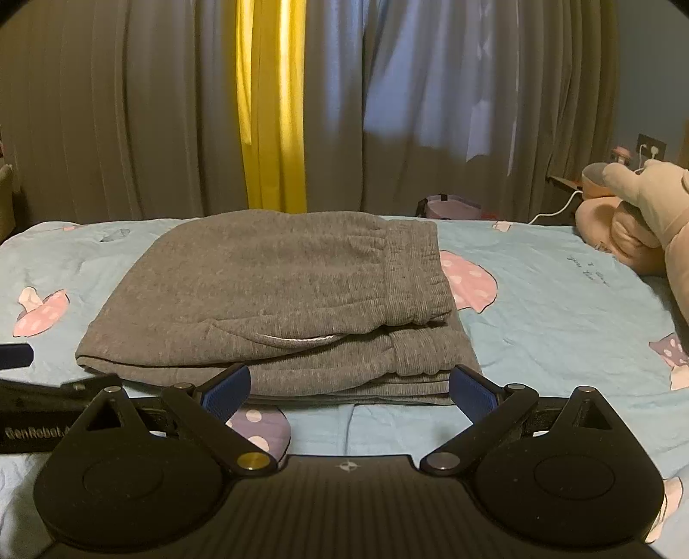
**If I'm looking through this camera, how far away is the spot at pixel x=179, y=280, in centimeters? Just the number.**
29.4

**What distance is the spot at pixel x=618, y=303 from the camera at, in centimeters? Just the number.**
36.0

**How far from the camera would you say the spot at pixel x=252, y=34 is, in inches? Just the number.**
33.4

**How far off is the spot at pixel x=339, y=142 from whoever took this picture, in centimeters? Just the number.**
106.8

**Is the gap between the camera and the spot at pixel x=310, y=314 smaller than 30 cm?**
yes

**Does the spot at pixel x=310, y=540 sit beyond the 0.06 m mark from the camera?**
no

